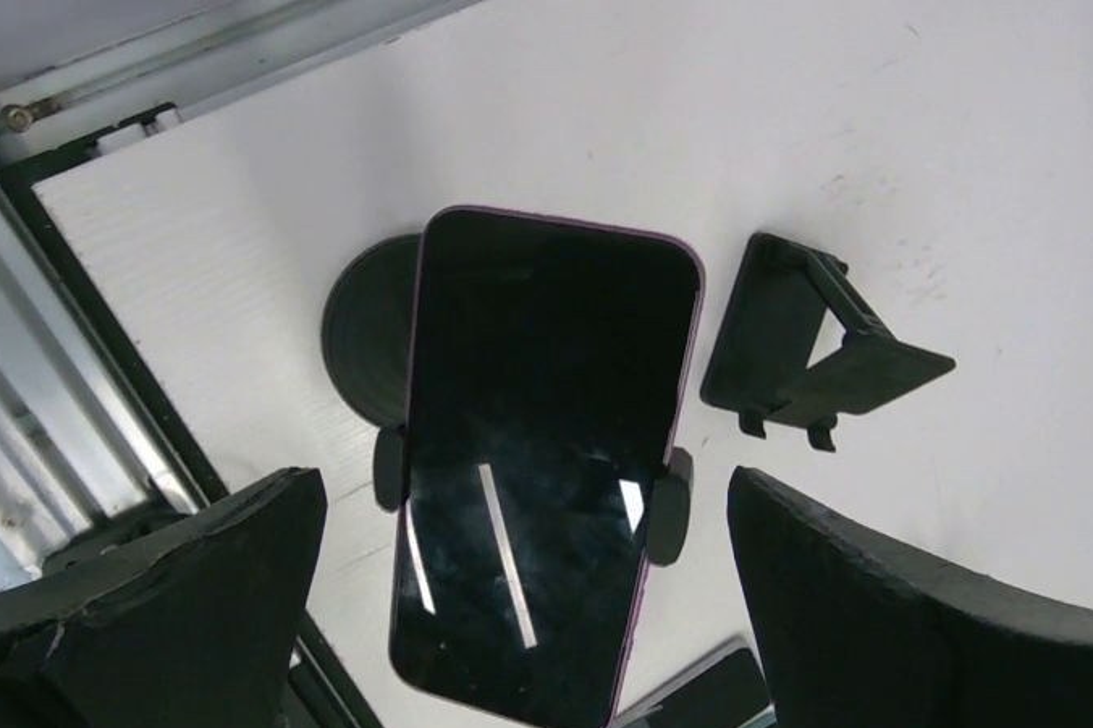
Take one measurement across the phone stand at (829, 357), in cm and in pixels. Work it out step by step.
True size ~ 12.0 cm
Opposite edges: (724, 322), (919, 387)
Apparent size = sqrt((919 - 724)**2 + (387 - 322)**2) = 206 px
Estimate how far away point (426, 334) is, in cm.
18.5
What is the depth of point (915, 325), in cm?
50.2
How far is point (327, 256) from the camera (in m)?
0.37
